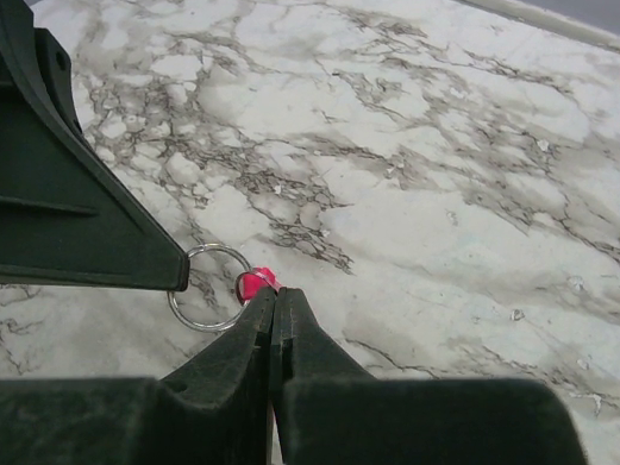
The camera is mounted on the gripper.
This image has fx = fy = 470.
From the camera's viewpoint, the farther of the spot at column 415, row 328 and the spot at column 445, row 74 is the spot at column 445, row 74.
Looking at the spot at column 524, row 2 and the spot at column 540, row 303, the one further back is the spot at column 524, row 2.
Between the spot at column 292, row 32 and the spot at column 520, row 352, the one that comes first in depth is the spot at column 520, row 352.
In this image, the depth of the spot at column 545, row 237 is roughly 12.2 in.
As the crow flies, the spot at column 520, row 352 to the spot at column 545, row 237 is 3.4 in.
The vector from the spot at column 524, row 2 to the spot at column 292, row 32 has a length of 9.5 in.
